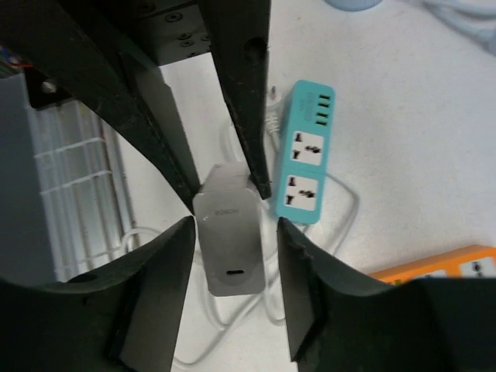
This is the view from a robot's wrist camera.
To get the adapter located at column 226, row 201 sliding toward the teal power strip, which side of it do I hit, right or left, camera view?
left
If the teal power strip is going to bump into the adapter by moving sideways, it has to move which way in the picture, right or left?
left
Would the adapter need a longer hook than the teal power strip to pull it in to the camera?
no
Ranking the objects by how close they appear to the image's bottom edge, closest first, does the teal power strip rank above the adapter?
no
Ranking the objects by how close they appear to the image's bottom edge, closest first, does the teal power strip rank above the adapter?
no
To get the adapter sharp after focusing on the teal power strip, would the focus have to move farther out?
no
